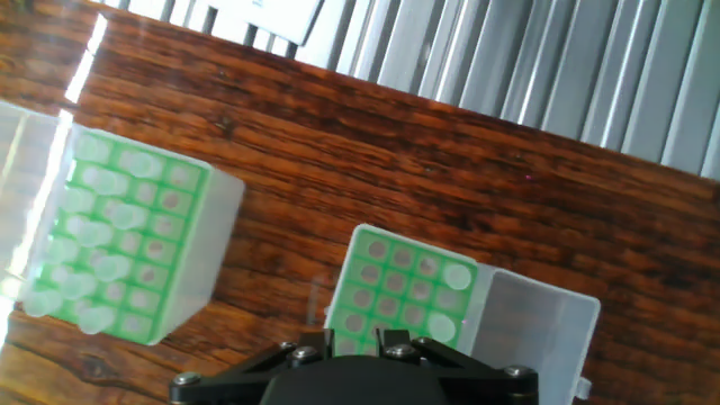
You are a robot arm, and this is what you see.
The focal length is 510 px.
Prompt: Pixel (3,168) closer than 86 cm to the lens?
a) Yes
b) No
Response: a) Yes

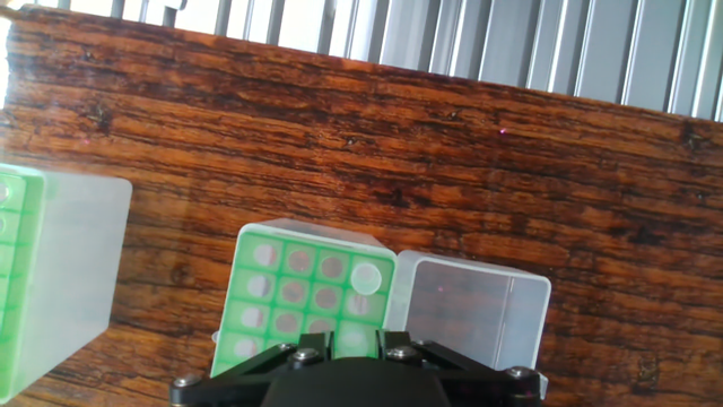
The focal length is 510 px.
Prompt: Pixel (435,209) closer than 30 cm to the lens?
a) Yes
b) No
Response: b) No

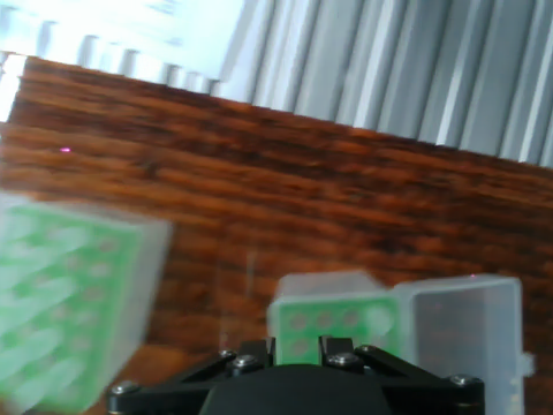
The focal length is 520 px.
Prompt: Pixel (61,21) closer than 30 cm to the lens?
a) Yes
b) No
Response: b) No

